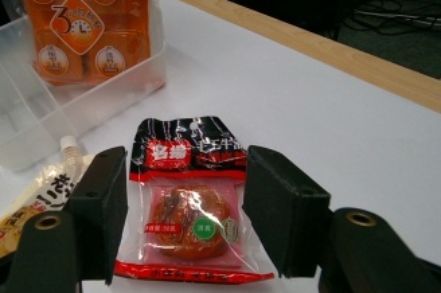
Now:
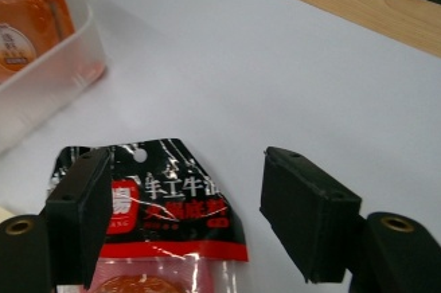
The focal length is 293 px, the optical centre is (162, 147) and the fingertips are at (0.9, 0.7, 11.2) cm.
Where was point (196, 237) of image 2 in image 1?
[228, 170]
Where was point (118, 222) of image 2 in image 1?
[178, 162]
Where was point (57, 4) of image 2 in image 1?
[144, 38]
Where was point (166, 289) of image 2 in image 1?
[209, 193]
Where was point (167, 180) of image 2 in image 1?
[210, 140]
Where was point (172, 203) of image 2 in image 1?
[213, 153]
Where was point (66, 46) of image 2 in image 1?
[146, 63]
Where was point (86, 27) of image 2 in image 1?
[160, 54]
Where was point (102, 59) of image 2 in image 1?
[164, 76]
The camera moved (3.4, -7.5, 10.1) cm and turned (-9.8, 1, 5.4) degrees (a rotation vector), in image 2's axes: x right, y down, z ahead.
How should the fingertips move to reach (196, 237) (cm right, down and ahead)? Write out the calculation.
Match in image 1: (228, 170)
Lens distortion: small
With the camera's turn undone = (228, 170) rotated by (9.8, -1, -5.4) degrees = (222, 114)
Shift in y = 114 - 237 = -123 px
Pixels from centre = 114 - 147 = -33 px
Depth = (focal length * move down - pixels from centre * move ahead) / shift = (293 * (-7.5) - (-33) * 10.1) / (-123) = (-2197.5 - (-333.3)) / (-123) = -1864.2 / (-123) = 15.2 cm
Right of the camera = (x - centre x) * depth / focal length = (196 - 162) * 15.2 / 293 = 1.8 cm
Down from the camera = (y - centre y) * depth / focal length = (237 - 147) * 15.2 / 293 = 4.7 cm
From the fingertips = (right, down, depth) - fingertips = (1.8, 4.7, 15.2) - (0.9, 0.7, 11.2) = (0.9, 4.0, 4.0) cm
If I closed now, would that point be between the fingertips? no
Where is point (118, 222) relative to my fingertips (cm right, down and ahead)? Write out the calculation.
Match in image 1: (178, 162)
Lens distortion: small
With the camera's turn undone = (178, 162) rotated by (9.8, -1, -5.4) degrees = (172, 110)
Shift in y = 110 - 222 = -112 px
Pixels from centre = 110 - 147 = -37 px
Depth = (focal length * move down - pixels from centre * move ahead) / shift = (293 * (-7.5) - (-37) * 10.1) / (-112) = (-2197.5 - (-373.7)) / (-112) = -1823.8 / (-112) = 16.3 cm
Right of the camera = (x - centre x) * depth / focal length = (118 - 162) * 16.3 / 293 = -2.4 cm
Down from the camera = (y - centre y) * depth / focal length = (222 - 147) * 16.3 / 293 = 4.2 cm
From the fingertips = (right, down, depth) - fingertips = (-2.4, 4.2, 16.3) - (0.9, 0.7, 11.2) = (-3.3, 3.5, 5.1) cm
If I closed now, would that point be between the fingertips? no
